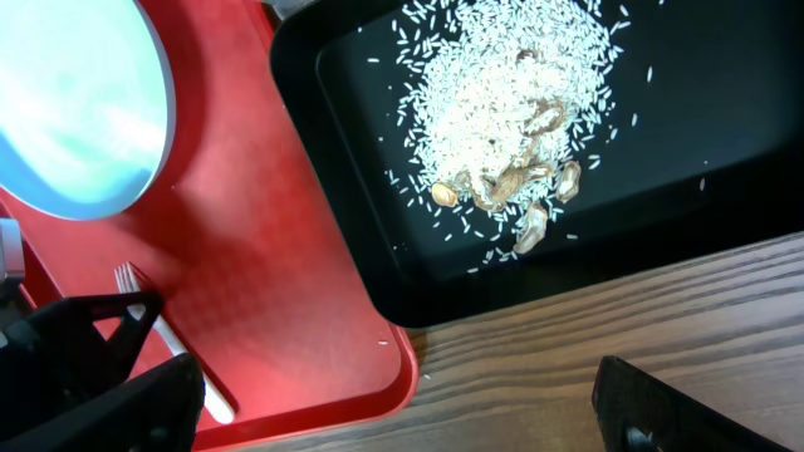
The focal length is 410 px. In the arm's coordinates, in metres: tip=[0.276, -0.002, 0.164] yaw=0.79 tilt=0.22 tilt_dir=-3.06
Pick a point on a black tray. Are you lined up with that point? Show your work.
Black tray: pixel (719, 106)
Where the gripper would land: (446, 206)
Error right in the image ≈ 0.142 m
Error up in the image ≈ 0.062 m
Image right, in the arm's axes = (cos(yaw), sin(yaw)) = (cos(0.79), sin(0.79)) = (0.704, 0.710)
Image up, in the arm's axes = (-sin(yaw), cos(yaw)) = (-0.710, 0.704)
Move = error right × image right + error up × image up = 0.142 × (0.704, 0.710) + 0.062 × (-0.710, 0.704) = (0.056, 0.144) m
Goal = tip + move = (0.276, -0.002) + (0.056, 0.144) = (0.332, 0.142) m
Distance to move = √(0.056² + 0.144²) = 0.155 m
Lined up (within 0.02 m)? 0.155 ≥ 0.02, so no
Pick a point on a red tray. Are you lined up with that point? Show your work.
Red tray: pixel (228, 232)
Where the gripper would land: (446, 206)
Error right in the image ≈ -0.157 m
Error up in the image ≈ -0.028 m
Image right, in the arm's axes = (cos(yaw), sin(yaw)) = (cos(0.79), sin(0.79)) = (0.704, 0.710)
Image up, in the arm's axes = (-sin(yaw), cos(yaw)) = (-0.710, 0.704)
Move = error right × image right + error up × image up = -0.157 × (0.704, 0.710) + (-0.028) × (-0.710, 0.704) = (-0.091, -0.131) m
Goal = tip + move = (0.276, -0.002) + (-0.091, -0.131) = (0.185, -0.133) m
Distance to move = √((-0.091)² + (-0.131)²) = 0.160 m
Lined up (within 0.02 m)? 0.160 ≥ 0.02, so no
